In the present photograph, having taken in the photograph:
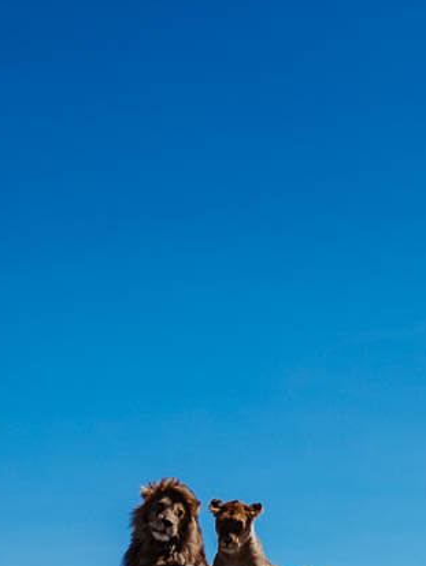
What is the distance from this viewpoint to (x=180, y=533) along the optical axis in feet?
45.8

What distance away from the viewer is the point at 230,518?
1305cm

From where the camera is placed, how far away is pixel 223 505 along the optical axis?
13.2m

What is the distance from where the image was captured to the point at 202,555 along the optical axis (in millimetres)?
14139

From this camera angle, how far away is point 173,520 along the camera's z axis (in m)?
13.9
